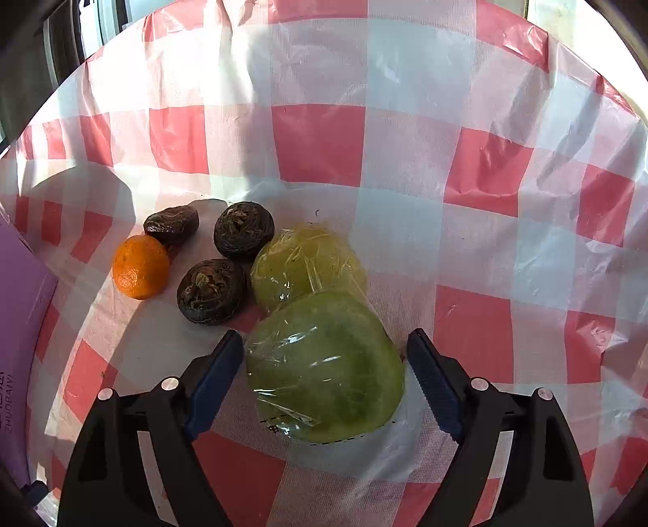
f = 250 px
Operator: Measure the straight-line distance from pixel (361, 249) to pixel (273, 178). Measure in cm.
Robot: 7.7 cm
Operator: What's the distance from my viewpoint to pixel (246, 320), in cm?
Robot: 12.7 cm
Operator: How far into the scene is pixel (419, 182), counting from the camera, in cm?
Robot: 14.5 cm
